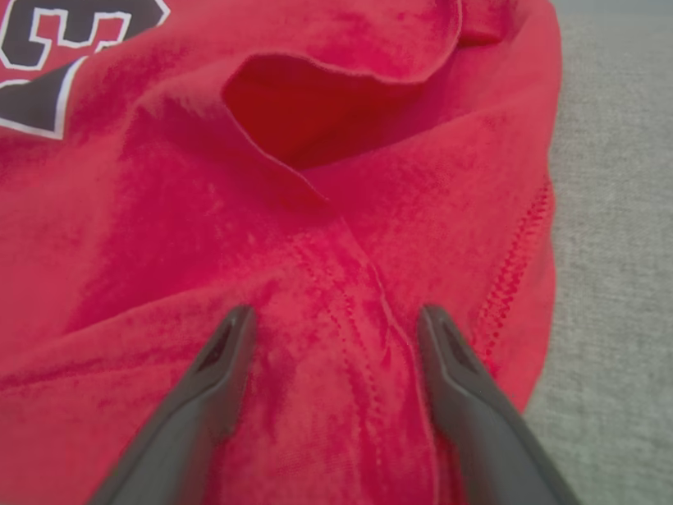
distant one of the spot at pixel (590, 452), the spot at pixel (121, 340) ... the spot at pixel (121, 340)
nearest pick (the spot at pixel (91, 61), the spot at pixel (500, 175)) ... the spot at pixel (500, 175)
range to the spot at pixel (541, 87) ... 13.2cm
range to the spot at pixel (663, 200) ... 11.4cm
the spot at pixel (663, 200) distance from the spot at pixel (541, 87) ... 4.9cm
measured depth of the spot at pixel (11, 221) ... 12.4cm
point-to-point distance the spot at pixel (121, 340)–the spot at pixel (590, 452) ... 10.8cm
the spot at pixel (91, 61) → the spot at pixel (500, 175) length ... 13.5cm
